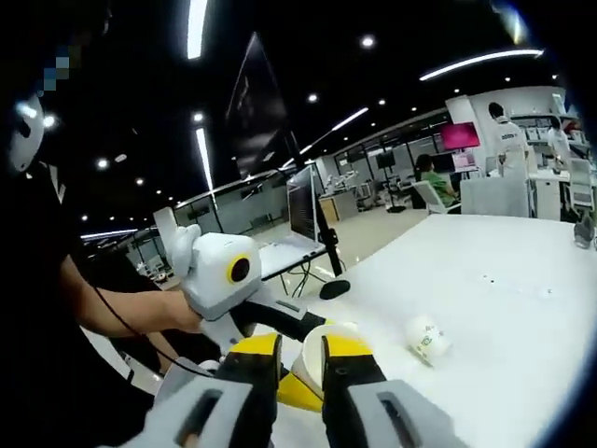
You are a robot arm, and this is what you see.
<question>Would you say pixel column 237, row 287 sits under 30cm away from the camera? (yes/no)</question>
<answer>yes</answer>
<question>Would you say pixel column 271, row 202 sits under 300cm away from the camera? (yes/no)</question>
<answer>no</answer>
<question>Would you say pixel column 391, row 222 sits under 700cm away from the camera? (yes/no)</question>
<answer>yes</answer>
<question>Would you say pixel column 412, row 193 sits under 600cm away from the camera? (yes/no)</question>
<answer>yes</answer>
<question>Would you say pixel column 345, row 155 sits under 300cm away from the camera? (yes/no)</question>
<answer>no</answer>
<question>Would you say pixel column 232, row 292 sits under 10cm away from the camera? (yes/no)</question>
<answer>no</answer>
